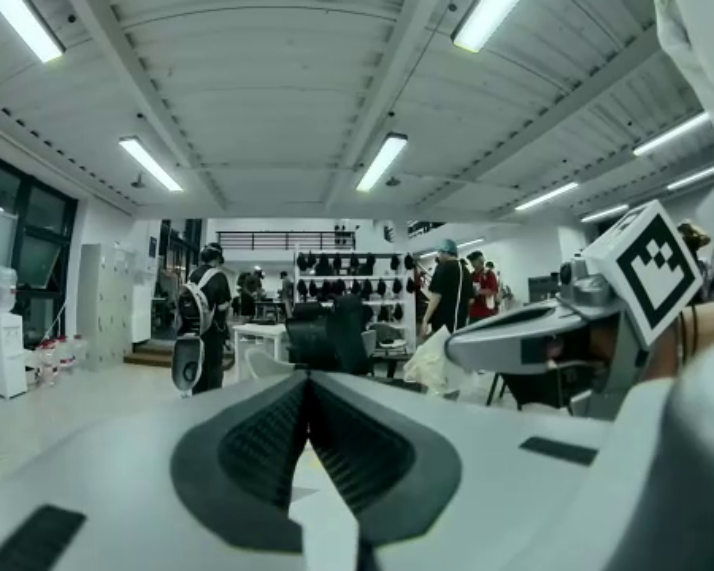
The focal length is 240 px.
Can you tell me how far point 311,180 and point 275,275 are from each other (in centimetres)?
216.3

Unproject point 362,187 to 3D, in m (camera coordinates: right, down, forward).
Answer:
(0.104, -1.260, 2.976)

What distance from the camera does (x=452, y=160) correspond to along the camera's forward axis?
3035 mm

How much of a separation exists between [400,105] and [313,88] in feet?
2.765

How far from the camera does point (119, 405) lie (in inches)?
61.36

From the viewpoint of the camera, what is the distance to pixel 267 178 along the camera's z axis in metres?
3.086

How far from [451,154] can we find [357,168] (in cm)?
126.4

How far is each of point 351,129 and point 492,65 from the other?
4.769 ft

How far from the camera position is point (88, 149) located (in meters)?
1.416

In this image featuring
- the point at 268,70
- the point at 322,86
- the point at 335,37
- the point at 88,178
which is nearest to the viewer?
the point at 335,37

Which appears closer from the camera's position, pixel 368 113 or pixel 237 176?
pixel 368 113

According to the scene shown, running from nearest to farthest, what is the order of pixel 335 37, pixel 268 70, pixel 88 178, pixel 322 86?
1. pixel 335 37
2. pixel 268 70
3. pixel 322 86
4. pixel 88 178

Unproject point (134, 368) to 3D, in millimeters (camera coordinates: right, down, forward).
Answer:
(-3134, 1363, 2500)

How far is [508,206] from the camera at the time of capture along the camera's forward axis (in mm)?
4740

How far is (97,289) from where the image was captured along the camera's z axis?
206.9 cm

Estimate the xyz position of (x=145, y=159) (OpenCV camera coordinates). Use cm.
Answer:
(-200.4, -120.2, 152.7)

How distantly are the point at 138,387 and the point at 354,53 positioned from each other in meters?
4.001

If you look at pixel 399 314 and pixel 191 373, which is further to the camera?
pixel 399 314

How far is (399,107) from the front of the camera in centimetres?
193.3

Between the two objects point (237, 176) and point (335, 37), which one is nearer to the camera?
point (335, 37)

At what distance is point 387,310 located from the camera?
399.6 cm

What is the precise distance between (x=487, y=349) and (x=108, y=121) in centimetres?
312.3

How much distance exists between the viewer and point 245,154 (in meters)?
2.399
